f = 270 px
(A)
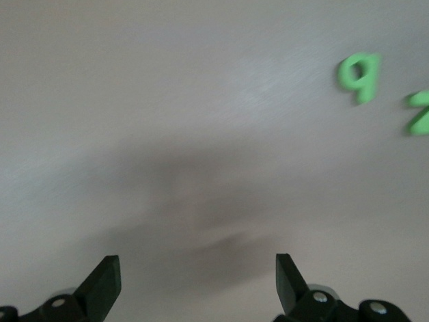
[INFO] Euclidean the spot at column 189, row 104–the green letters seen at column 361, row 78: 12.6 centimeters
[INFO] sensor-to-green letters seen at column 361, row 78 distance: 18.8 centimeters
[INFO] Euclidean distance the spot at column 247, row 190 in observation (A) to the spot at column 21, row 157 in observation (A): 17.7 centimeters
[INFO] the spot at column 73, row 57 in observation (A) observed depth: 19.4 centimeters
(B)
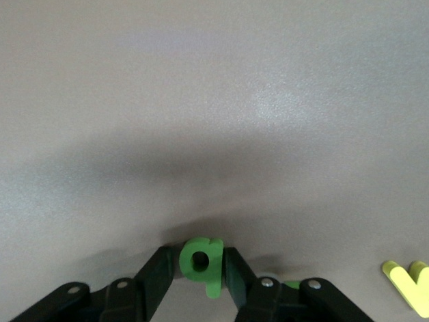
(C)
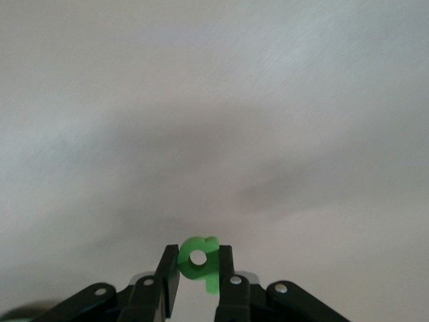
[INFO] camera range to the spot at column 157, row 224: 23.4 centimeters
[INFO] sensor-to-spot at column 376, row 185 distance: 21.3 centimeters
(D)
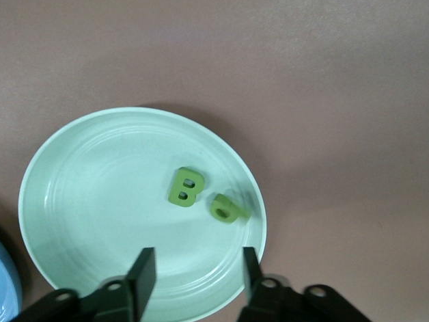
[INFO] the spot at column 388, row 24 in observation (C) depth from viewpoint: 18.5 centimeters
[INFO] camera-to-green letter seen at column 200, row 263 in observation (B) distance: 15.2 centimeters
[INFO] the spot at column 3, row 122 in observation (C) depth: 22.0 centimeters
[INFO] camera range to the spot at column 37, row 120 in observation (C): 21.7 centimeters
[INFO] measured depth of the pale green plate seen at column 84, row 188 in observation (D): 22.4 centimeters
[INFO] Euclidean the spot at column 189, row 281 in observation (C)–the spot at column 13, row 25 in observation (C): 25.5 centimeters
